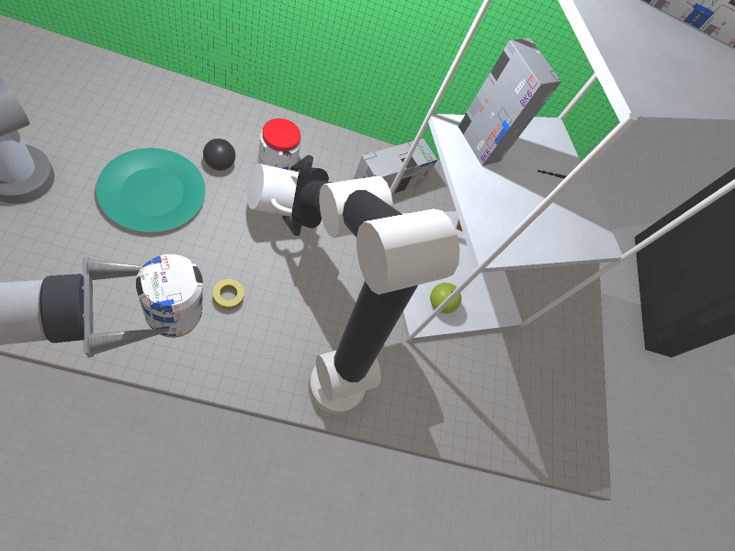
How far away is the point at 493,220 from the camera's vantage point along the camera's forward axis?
2.567 feet

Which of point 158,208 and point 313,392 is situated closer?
point 313,392

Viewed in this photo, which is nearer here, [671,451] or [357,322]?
[357,322]

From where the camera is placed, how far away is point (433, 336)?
1.033 meters

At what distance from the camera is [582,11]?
0.519 metres

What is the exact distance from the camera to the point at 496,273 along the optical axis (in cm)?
113.5

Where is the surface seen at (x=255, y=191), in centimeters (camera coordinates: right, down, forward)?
(-21.5, -16.2, 96.5)

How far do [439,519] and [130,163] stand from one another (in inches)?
49.85

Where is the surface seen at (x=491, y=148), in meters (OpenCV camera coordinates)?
(0.196, -0.202, 0.795)

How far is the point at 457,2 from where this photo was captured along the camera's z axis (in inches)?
45.61

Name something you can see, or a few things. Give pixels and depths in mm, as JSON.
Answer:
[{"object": "box", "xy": [508, 100], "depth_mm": 734}, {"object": "jar", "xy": [171, 294], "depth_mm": 560}, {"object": "mug", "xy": [271, 189], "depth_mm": 944}]

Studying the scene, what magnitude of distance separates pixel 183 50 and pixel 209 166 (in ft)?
1.905

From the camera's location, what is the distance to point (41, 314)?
53.9cm

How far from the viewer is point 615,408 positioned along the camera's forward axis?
1.803 metres

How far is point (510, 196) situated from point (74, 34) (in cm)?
136.5

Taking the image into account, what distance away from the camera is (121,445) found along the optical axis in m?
1.358

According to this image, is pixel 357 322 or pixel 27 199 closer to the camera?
pixel 357 322

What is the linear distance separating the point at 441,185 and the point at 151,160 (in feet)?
2.157
